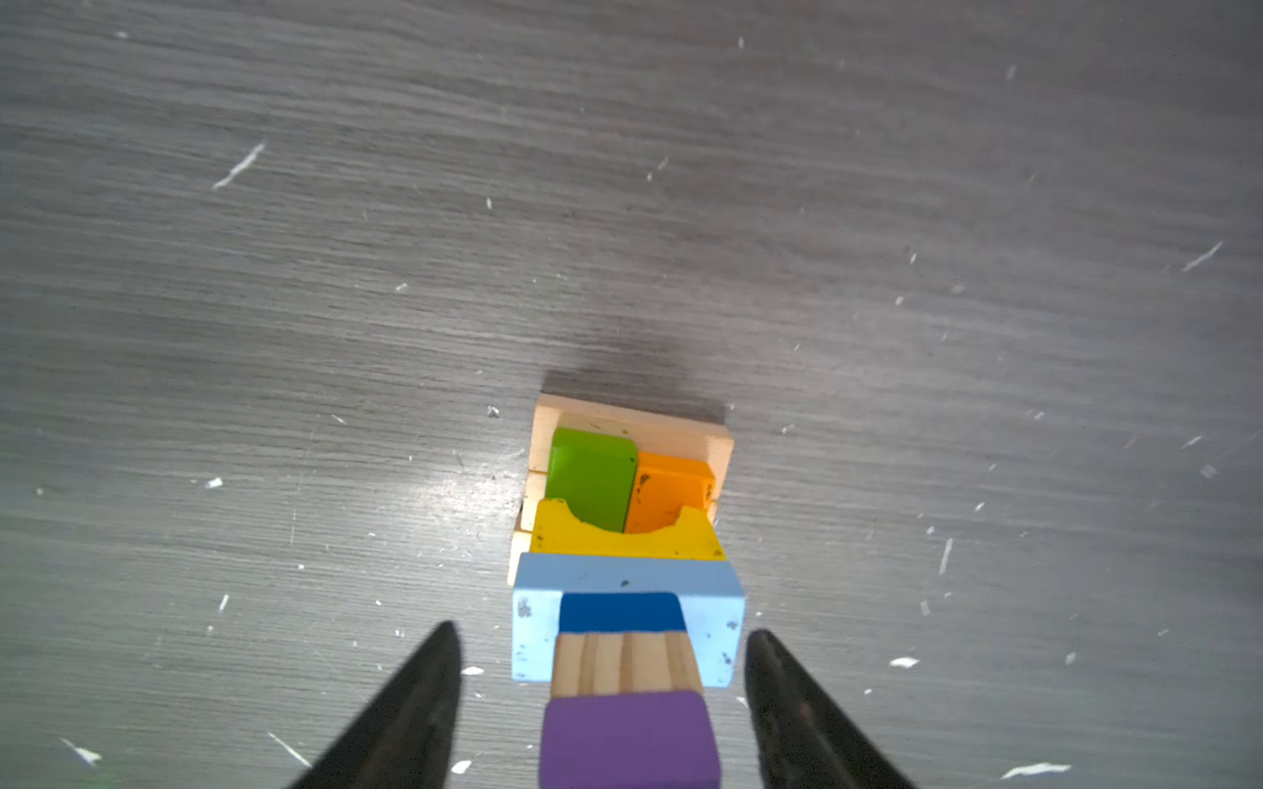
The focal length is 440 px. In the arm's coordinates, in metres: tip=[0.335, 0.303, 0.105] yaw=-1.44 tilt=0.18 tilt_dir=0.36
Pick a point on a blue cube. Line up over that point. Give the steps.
Blue cube: at (620, 612)
Spot straight below the gripper: (600, 650)
Gap right in the image ~ 0.004 m
Gap up in the image ~ 0.000 m
Image right, in the arm's axes = (cos(yaw), sin(yaw)) = (cos(-1.44), sin(-1.44)) = (0.130, -0.991)
Image up, in the arm's axes = (-sin(yaw), cos(yaw)) = (0.991, 0.130)
Move = gap right * image right + gap up * image up = 0.004 * (0.130, -0.991) + 0.000 * (0.991, 0.130) = (0.001, -0.004) m
Target = tip + move = (0.335, 0.303) + (0.001, -0.004) = (0.336, 0.299) m
Distance to move = sqrt(0.001**2 + (-0.004)**2) = 0.004 m
Already lined up (within 0.02 m)? 0.004 < 0.02, so yes
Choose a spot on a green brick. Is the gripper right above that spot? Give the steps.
Green brick: at (591, 478)
Spot straight below the gripper: (600, 650)
Gap right in the image ~ -0.006 m
Gap up in the image ~ 0.007 m
Image right, in the arm's axes = (cos(yaw), sin(yaw)) = (cos(-1.44), sin(-1.44)) = (0.130, -0.991)
Image up, in the arm's axes = (-sin(yaw), cos(yaw)) = (0.991, 0.130)
Move = gap right * image right + gap up * image up = -0.006 * (0.130, -0.991) + 0.007 * (0.991, 0.130) = (0.006, 0.007) m
Target = tip + move = (0.335, 0.303) + (0.006, 0.007) = (0.341, 0.310) m
Distance to move = sqrt(0.006**2 + 0.007**2) = 0.009 m
Lined up (within 0.02 m)? 0.009 < 0.02, so yes
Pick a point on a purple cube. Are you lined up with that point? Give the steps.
Purple cube: at (629, 738)
Spot straight below the gripper: (600, 650)
Gap right in the image ~ 0.006 m
Gap up in the image ~ 0.001 m
Image right, in the arm's axes = (cos(yaw), sin(yaw)) = (cos(-1.44), sin(-1.44)) = (0.130, -0.991)
Image up, in the arm's axes = (-sin(yaw), cos(yaw)) = (0.991, 0.130)
Move = gap right * image right + gap up * image up = 0.006 * (0.130, -0.991) + 0.001 * (0.991, 0.130) = (0.002, -0.006) m
Target = tip + move = (0.335, 0.303) + (0.002, -0.006) = (0.337, 0.297) m
Distance to move = sqrt(0.002**2 + (-0.006)**2) = 0.006 m
Lined up (within 0.02 m)? 0.006 < 0.02, so yes
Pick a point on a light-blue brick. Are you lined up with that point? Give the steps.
Light-blue brick: at (625, 573)
Spot straight below the gripper: (600, 650)
Gap right in the image ~ 0.006 m
Gap up in the image ~ -0.001 m
Image right, in the arm's axes = (cos(yaw), sin(yaw)) = (cos(-1.44), sin(-1.44)) = (0.130, -0.991)
Image up, in the arm's axes = (-sin(yaw), cos(yaw)) = (0.991, 0.130)
Move = gap right * image right + gap up * image up = 0.006 * (0.130, -0.991) + (-0.001) * (0.991, 0.130) = (0.000, -0.006) m
Target = tip + move = (0.335, 0.303) + (0.000, -0.006) = (0.335, 0.297) m
Distance to move = sqrt(0.000**2 + (-0.006)**2) = 0.006 m
Lined up (within 0.02 m)? 0.006 < 0.02, so yes
